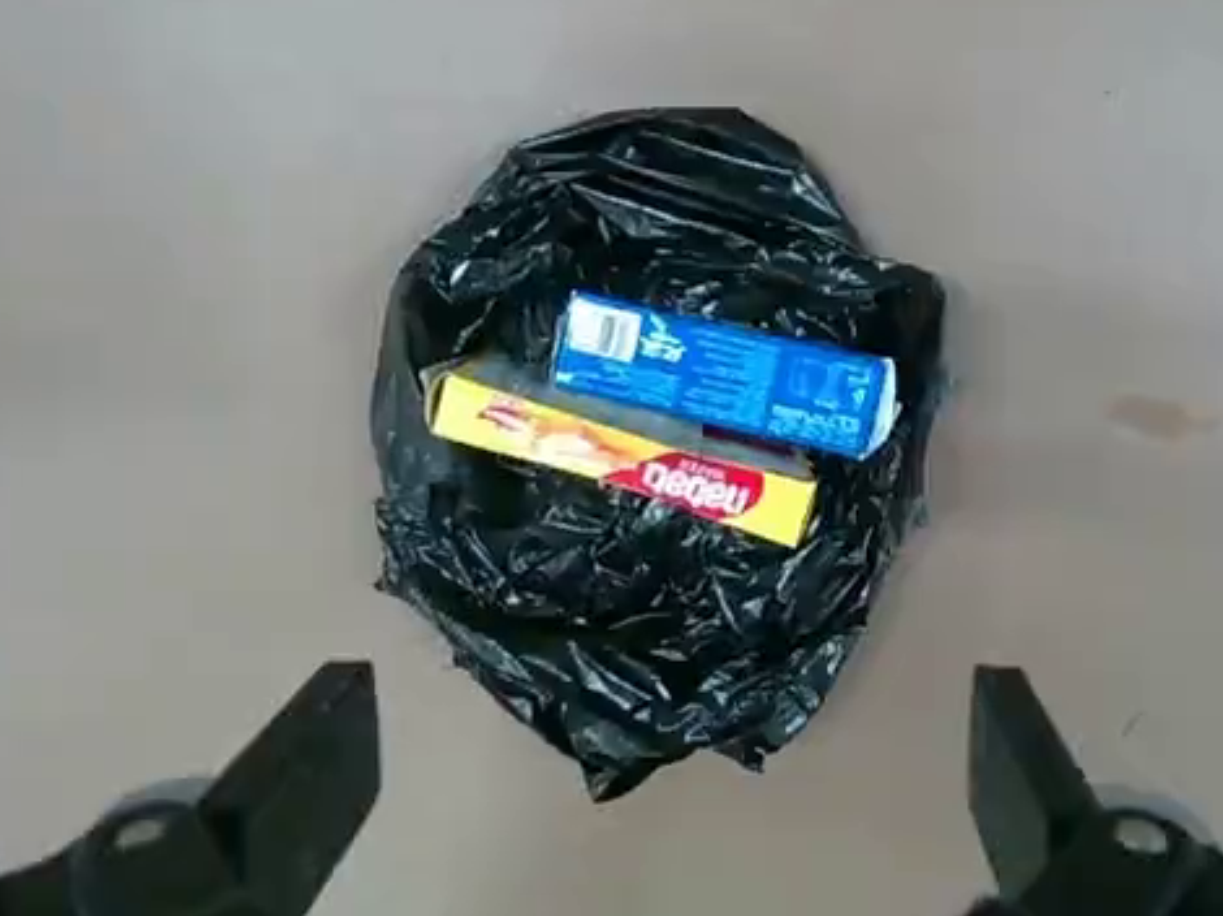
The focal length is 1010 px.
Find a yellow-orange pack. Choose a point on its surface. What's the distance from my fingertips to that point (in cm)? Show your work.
Where the fingertips would meet: pixel (679, 682), depth ~ 15.6 cm
Yellow-orange pack: pixel (742, 485), depth ~ 52.0 cm
Forward = object depth - fingertip depth = 52.0 - 15.6 = 36.4 cm
Right of the fingertips ~ 1.3 cm
Down from the fingertips ~ 1.6 cm
Distance = sqrt(forward**2 + right**2 + down**2) = sqrt(36.4**2 + 1.3**2 + 1.6**2) = 36.5 cm
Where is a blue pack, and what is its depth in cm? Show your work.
Position in the image: (813, 394)
Opposite edges: (557, 337), (892, 413)
Apparent span = sqrt((892 - 557)**2 + (413 - 337)**2) = 344 px
Actual span ~ 18.5 cm
Distance = focal length * actual span / apparent span = 1010 * 18.5 / 344 = 54.3 cm
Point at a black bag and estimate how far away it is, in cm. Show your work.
Position in the image: (638, 628)
Opposite edges: (440, 230), (861, 629)
Apparent span = sqrt((861 - 440)**2 + (629 - 230)**2) = 580 px
Actual span ~ 32.9 cm
Distance = focal length * actual span / apparent span = 1010 * 32.9 / 580 = 57.3 cm
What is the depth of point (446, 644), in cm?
64.1
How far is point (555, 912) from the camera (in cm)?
67.8
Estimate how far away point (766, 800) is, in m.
0.662
